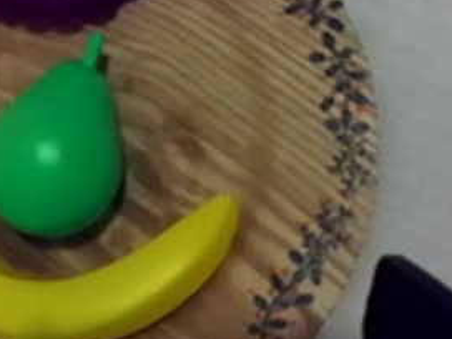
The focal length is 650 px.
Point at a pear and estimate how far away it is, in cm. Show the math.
Location: (50, 157)
Opposite edges: (36, 82), (66, 237)
Apparent size = √((66 − 36)² + (237 − 82)²) = 158 px
Actual size ≈ 7.1 cm
Distance from the camera = focal length × actual size ÷ apparent size = 650 × 7.1 ÷ 158 = 29.2 cm
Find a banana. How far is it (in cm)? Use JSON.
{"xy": [70, 313], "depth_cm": 27.6}
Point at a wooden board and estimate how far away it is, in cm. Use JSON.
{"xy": [240, 80], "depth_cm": 32.3}
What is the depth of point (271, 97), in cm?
31.5
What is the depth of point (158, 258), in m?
0.279
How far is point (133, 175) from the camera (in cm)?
32.4
